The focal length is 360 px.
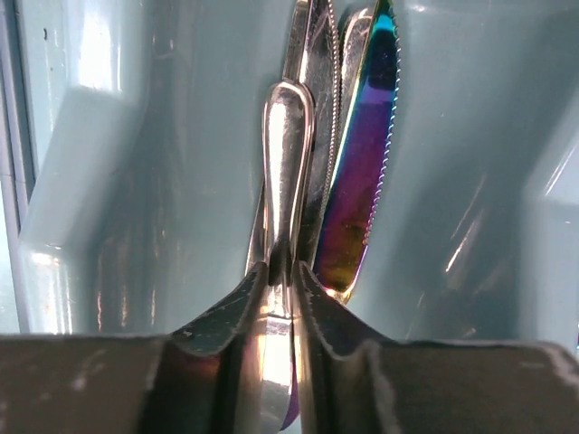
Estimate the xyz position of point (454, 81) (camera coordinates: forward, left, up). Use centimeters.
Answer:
(11.2, -5.3, 4.4)

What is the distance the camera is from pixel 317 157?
0.117 meters

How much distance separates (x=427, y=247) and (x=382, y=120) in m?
0.056

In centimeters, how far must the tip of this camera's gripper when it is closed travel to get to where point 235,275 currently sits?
2.3

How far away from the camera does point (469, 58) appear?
0.105 meters

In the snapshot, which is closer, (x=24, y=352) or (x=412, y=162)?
(x=24, y=352)

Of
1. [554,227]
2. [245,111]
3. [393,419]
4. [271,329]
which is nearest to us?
[393,419]

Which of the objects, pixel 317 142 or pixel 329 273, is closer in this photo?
pixel 317 142

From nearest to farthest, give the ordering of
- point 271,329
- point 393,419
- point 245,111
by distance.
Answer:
point 393,419
point 245,111
point 271,329

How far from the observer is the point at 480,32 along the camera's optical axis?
9.8 centimetres

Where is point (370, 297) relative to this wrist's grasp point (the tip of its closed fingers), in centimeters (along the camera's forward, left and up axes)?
(1.1, -4.0, -1.5)

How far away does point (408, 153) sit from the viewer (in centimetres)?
12.9

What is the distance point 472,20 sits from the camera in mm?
97

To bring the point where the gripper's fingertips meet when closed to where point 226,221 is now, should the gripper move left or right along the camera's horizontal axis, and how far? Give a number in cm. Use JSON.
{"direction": "left", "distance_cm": 2.1}

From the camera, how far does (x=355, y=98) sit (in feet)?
0.358

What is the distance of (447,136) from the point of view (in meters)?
0.122

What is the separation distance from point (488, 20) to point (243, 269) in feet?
0.406

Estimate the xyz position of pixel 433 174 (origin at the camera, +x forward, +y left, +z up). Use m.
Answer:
(0.130, -0.053, 0.017)

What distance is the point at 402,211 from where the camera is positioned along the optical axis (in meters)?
0.139

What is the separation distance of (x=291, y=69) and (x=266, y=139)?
0.075ft

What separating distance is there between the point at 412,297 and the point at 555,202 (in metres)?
0.072

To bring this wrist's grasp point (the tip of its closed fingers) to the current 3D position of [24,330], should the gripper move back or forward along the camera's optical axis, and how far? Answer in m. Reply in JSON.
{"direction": "forward", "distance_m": 0.034}

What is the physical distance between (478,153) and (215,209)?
0.096 metres

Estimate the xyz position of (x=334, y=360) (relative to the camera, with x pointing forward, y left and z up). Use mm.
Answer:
(41, -5, -16)

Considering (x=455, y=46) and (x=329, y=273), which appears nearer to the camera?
(x=455, y=46)

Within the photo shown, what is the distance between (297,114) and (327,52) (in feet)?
0.064

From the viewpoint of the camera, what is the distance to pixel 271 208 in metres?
0.124
